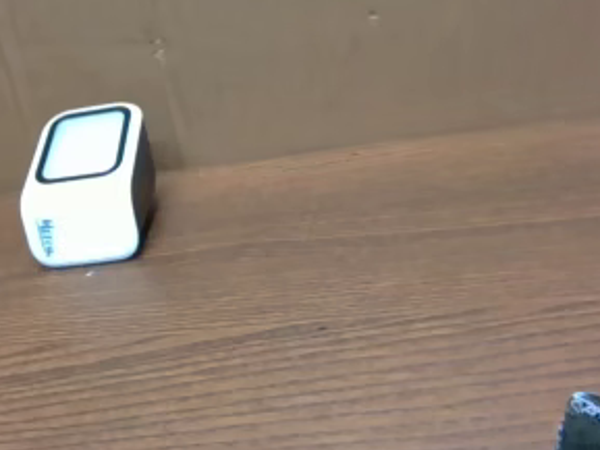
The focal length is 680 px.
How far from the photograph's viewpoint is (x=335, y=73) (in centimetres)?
61.3

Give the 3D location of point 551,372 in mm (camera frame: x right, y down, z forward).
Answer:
(126, 74, 361)

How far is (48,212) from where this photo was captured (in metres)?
0.50

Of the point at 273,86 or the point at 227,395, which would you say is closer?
the point at 227,395

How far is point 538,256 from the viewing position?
45.1cm

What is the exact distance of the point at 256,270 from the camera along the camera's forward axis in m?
0.48

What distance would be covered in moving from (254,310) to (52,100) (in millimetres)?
336

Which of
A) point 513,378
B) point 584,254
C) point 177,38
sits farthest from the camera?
point 177,38

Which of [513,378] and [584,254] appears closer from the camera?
[513,378]

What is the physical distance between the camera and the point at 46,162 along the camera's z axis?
0.52m

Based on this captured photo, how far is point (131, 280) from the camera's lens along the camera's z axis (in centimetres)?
49.0

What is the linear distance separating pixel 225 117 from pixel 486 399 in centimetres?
37.9

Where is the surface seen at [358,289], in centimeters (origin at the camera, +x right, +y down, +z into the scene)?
(3.6, 4.1, 44.5)

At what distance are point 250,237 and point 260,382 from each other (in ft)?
0.53

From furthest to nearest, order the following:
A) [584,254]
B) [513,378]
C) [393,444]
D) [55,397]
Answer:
1. [584,254]
2. [55,397]
3. [513,378]
4. [393,444]

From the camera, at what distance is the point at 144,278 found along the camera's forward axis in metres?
0.49

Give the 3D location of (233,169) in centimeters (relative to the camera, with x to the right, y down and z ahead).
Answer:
(-6.5, -5.4, 64.2)

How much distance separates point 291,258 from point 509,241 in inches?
5.82

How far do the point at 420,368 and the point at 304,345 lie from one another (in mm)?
68

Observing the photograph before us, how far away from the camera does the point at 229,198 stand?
588 mm

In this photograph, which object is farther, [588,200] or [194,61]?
[194,61]

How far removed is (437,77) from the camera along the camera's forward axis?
612 mm

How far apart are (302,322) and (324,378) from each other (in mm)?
52
